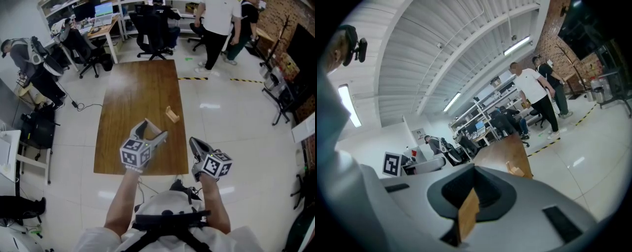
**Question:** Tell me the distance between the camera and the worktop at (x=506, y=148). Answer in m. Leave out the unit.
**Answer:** 0.66

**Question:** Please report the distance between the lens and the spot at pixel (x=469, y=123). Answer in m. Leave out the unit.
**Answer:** 3.32

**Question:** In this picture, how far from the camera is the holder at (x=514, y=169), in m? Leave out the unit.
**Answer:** 0.30

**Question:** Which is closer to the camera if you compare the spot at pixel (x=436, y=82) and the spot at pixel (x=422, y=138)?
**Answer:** spot at pixel (x=436, y=82)

